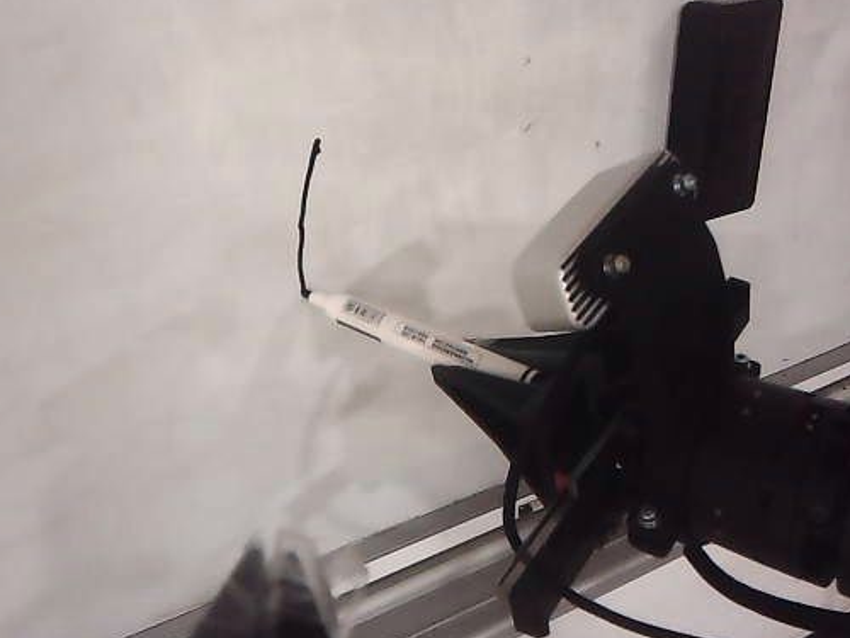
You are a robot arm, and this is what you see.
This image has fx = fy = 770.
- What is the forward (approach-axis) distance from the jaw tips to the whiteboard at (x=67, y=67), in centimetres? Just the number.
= 23.6
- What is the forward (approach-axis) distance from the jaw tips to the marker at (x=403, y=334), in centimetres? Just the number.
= 21.8
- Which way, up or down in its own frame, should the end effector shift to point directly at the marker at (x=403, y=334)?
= down
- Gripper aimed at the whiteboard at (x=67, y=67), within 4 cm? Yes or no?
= No.
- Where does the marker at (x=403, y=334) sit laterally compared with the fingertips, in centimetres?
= 3.5 right
